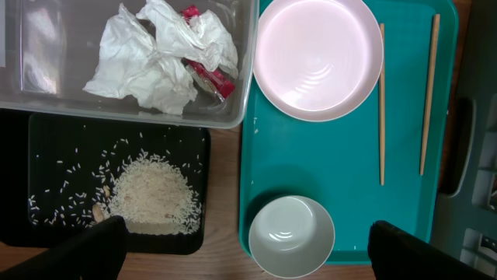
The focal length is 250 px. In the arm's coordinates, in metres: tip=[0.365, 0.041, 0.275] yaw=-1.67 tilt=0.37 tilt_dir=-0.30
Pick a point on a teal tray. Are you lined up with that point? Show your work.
Teal tray: at (342, 164)
Where the gripper would land: (233, 145)
Offset right in the picture ≈ 0.167 m
Offset up in the picture ≈ -0.028 m
Picture right, in the arm's axes = (cos(yaw), sin(yaw)) = (cos(-1.67), sin(-1.67)) = (-0.099, -0.995)
Picture up, in the arm's axes = (-sin(yaw), cos(yaw)) = (0.995, -0.099)
Move = offset right × picture right + offset up × picture up = 0.167 × (-0.099, -0.995) + (-0.028) × (0.995, -0.099) = (-0.044, -0.163) m
Goal = tip + move = (0.365, 0.041) + (-0.044, -0.163) = (0.321, -0.122) m
Distance to move = √((-0.044)² + (-0.163)²) = 0.169 m
Lined up (within 0.02 m)? 0.169 ≥ 0.02, so no
